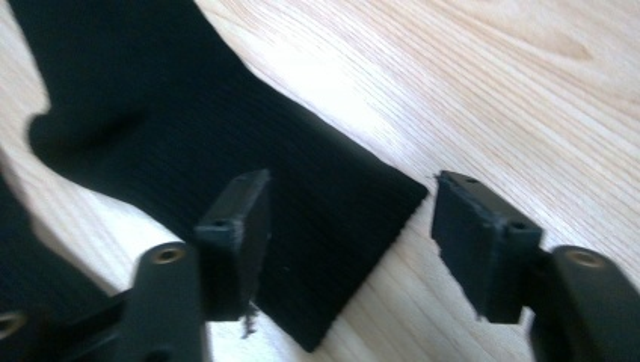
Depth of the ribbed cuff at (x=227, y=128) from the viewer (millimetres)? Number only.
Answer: 138
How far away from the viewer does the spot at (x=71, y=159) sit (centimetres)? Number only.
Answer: 14
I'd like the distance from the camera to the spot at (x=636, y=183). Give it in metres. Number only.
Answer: 0.13
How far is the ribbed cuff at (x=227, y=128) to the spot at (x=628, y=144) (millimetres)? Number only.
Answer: 164
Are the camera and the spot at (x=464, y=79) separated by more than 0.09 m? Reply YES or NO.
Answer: YES
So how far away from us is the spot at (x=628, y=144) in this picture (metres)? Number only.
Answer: 0.13
